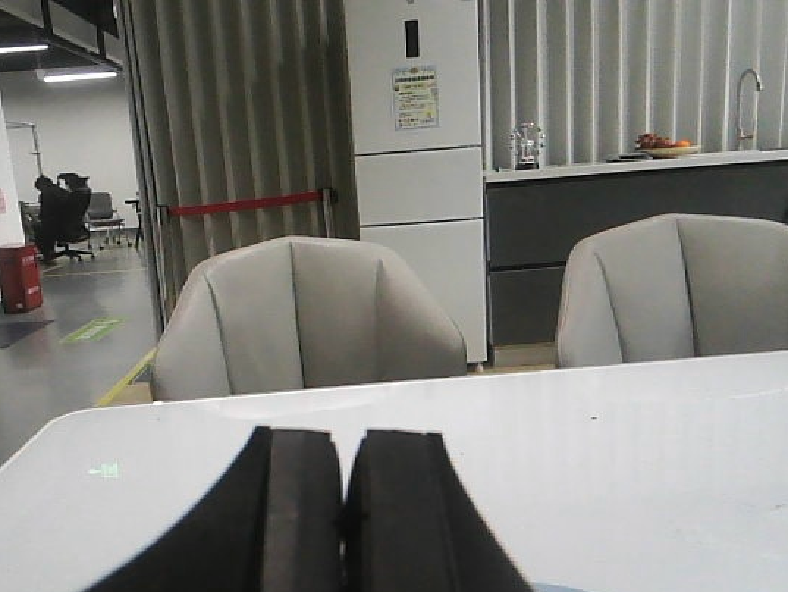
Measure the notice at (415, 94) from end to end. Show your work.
Real span ≈ 26.3 cm
Opposite edges: (414, 66), (417, 128)
Span in pixels = sqrt((417 - 414)^2 + (128 - 66)^2) = 62 px
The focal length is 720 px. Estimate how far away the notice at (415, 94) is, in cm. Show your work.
Distance from the camera = focal length * real span / span in pixels = 720 * 26.3 / 62 = 305.4 cm
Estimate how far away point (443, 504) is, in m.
0.094
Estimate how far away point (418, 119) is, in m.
3.252
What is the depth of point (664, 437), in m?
0.701
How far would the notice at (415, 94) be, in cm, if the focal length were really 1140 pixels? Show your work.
Distance from the camera = focal length * real span / span in pixels = 1140 * 26.3 / 62 = 483.6 cm
